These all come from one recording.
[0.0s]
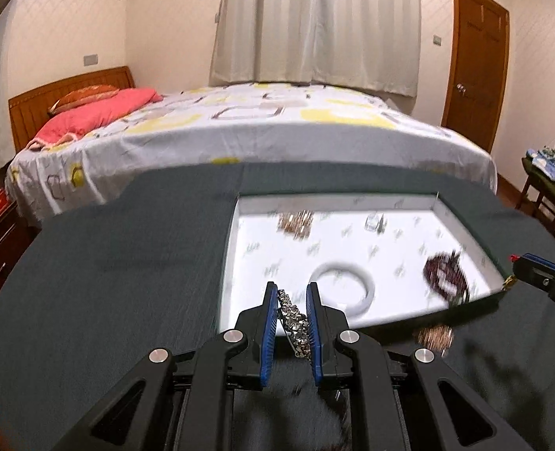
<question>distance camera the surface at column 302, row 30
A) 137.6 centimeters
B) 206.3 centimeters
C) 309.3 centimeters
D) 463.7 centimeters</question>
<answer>A</answer>
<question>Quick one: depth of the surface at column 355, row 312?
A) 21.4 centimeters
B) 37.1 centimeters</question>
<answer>A</answer>
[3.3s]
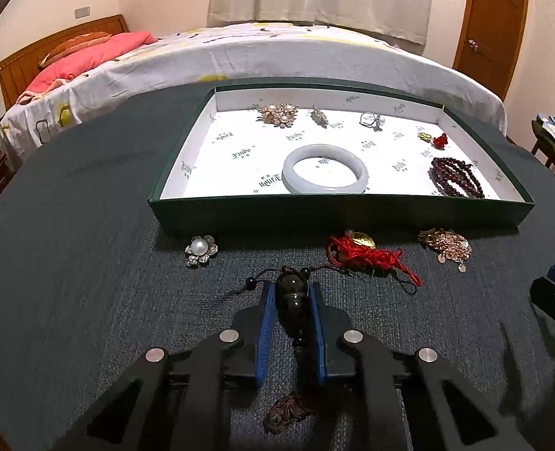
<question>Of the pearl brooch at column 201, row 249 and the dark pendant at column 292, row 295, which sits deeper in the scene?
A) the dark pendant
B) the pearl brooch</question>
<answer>B</answer>
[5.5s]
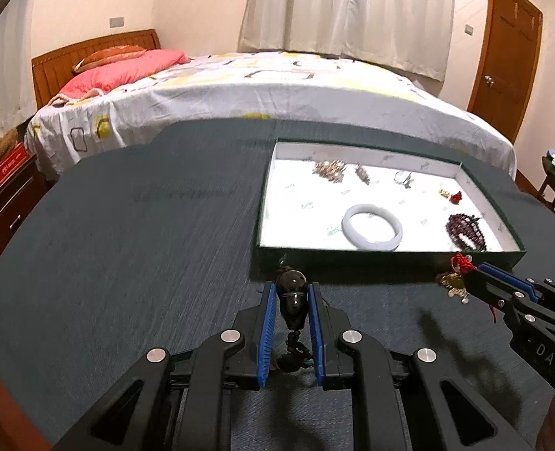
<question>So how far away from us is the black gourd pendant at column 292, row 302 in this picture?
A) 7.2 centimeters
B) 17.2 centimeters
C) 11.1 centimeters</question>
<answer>C</answer>
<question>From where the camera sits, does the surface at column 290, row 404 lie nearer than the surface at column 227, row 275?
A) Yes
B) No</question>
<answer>A</answer>
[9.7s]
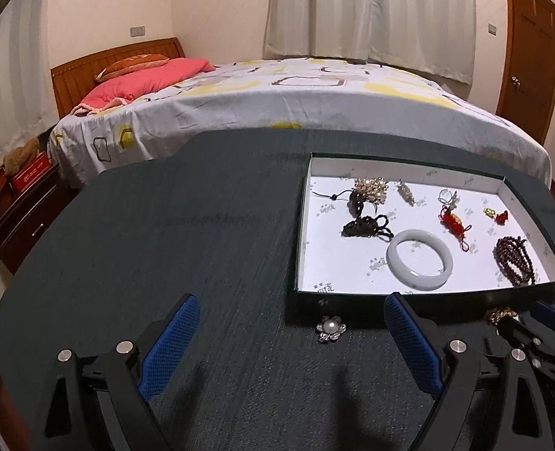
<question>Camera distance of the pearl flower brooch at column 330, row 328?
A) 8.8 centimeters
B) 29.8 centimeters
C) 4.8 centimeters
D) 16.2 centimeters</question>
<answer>D</answer>
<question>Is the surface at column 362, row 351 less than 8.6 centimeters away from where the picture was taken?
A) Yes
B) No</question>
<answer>B</answer>
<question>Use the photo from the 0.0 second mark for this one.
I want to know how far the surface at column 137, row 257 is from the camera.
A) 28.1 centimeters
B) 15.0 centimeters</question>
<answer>A</answer>
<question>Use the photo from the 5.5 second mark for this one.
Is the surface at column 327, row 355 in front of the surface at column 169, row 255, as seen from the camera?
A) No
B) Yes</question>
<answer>B</answer>
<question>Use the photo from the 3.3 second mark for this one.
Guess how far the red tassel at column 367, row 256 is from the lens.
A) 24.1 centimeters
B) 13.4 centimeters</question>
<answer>B</answer>
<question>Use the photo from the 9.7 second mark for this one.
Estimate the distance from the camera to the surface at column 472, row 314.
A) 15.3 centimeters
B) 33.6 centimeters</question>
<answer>A</answer>
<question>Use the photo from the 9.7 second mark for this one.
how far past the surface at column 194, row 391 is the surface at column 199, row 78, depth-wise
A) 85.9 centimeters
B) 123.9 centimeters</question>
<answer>A</answer>
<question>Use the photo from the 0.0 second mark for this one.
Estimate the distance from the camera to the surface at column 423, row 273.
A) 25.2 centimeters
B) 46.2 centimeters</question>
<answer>A</answer>
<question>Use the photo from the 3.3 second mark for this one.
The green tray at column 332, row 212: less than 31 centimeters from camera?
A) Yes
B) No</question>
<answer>A</answer>
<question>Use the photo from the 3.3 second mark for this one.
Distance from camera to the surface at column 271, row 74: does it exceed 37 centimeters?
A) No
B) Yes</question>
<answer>B</answer>
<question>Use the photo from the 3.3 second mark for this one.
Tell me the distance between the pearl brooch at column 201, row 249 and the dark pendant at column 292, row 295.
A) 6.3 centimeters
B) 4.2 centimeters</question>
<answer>A</answer>
